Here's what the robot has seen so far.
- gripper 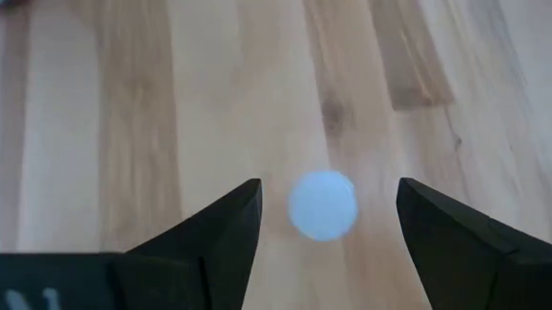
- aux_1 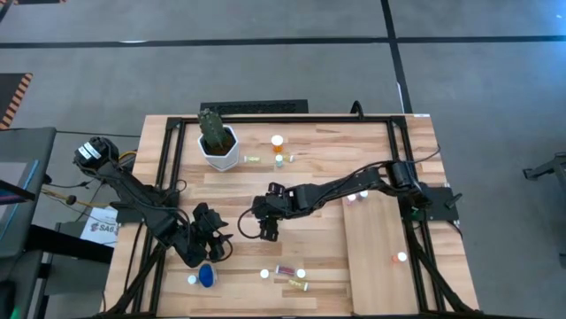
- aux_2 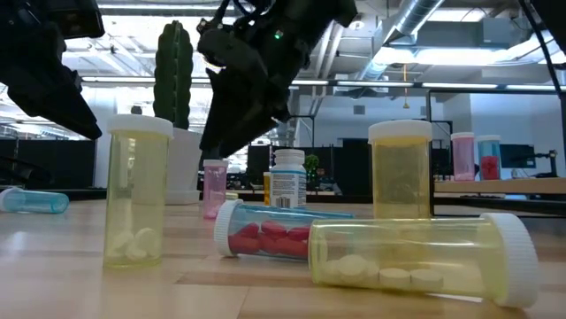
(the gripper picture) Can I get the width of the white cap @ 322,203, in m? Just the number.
0.026
